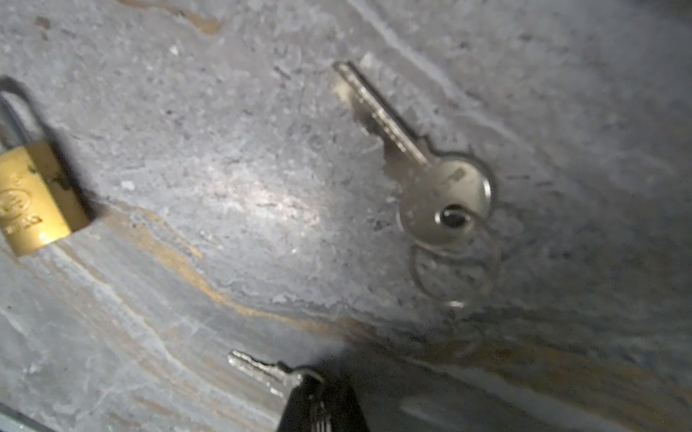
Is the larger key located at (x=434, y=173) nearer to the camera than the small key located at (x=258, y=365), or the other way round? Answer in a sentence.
The closer one is the larger key.
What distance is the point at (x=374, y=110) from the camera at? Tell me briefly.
7.2 centimeters, roughly.
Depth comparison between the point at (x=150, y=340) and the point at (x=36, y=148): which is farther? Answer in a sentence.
The more distant is the point at (x=150, y=340).
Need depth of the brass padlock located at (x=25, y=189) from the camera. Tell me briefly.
Around 8.5 centimeters.
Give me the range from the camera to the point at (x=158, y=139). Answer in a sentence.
I'd estimate 8.4 centimeters.
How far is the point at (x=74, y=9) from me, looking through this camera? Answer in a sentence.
The camera is 7.7 centimeters from the point at (x=74, y=9).
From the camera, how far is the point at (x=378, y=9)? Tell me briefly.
Looks like 6.6 centimeters.
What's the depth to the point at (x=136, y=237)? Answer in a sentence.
The camera is 9.5 centimeters from the point at (x=136, y=237).
